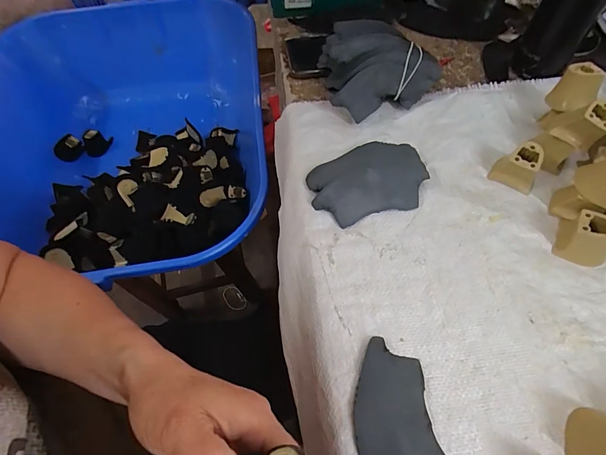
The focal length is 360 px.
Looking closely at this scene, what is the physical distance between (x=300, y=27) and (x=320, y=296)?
427mm

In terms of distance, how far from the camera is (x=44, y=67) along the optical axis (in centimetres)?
73.5

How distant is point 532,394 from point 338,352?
155 mm

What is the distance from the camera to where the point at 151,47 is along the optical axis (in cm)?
77.6

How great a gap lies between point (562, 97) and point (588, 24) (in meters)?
0.10

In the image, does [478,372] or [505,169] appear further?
[505,169]

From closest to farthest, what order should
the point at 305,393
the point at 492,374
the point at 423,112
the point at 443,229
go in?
the point at 492,374 < the point at 305,393 < the point at 443,229 < the point at 423,112

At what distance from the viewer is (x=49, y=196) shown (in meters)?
0.73

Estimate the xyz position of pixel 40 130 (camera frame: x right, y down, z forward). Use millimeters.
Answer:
(-542, -200, 732)

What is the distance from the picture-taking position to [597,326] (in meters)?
0.31

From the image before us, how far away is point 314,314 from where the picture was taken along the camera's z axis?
0.32 metres

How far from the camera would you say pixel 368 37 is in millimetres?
413

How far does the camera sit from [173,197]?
48.9 centimetres

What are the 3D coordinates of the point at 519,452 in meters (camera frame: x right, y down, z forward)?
(0.161, 0.167, 0.263)

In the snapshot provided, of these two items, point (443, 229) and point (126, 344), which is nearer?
point (126, 344)

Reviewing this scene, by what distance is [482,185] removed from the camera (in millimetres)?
385

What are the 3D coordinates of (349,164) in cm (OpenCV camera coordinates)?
(5.0, -6.7, 38.1)

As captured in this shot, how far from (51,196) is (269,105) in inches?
24.20

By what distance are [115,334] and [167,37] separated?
72.9 centimetres

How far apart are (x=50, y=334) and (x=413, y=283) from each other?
0.960ft

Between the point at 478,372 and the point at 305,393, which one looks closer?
the point at 478,372

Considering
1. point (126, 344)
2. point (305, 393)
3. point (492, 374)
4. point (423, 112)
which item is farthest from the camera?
point (423, 112)

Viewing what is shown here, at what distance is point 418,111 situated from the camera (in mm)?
439
